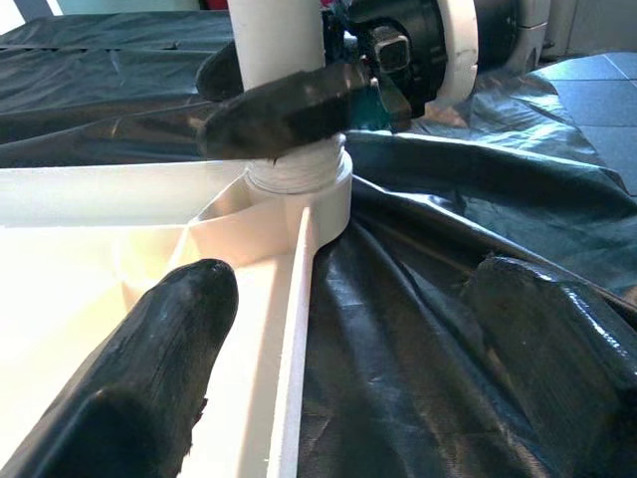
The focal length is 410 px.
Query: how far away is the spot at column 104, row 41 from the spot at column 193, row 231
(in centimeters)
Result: ~40.6 centimeters
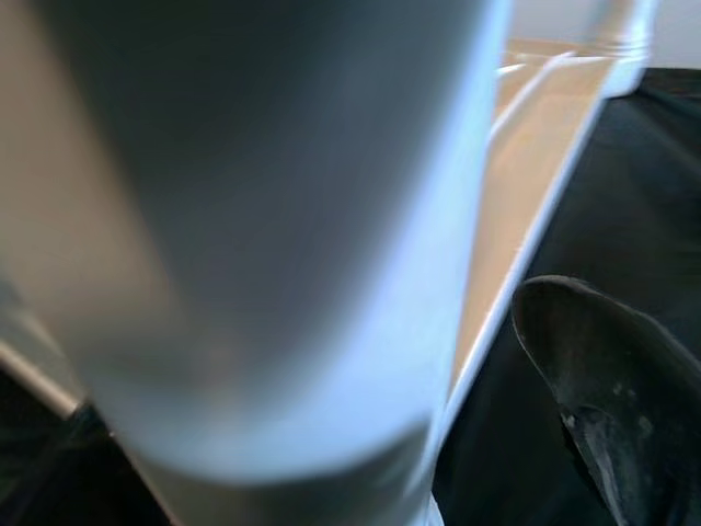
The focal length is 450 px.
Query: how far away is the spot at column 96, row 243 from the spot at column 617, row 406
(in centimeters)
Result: ~7.8 centimeters
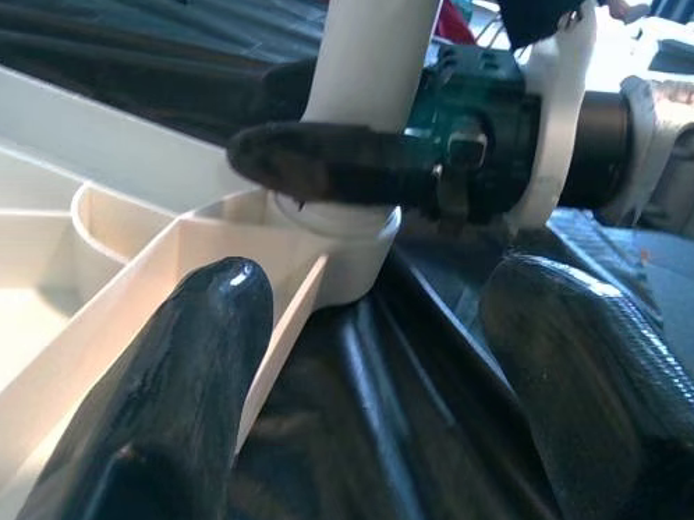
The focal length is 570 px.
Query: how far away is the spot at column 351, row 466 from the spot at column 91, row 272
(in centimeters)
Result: ~10.5 centimeters
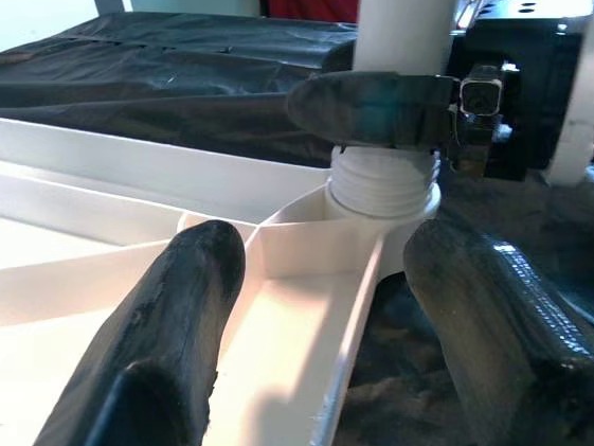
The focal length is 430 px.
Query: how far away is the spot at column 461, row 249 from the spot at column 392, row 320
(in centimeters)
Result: ~10.2 centimeters
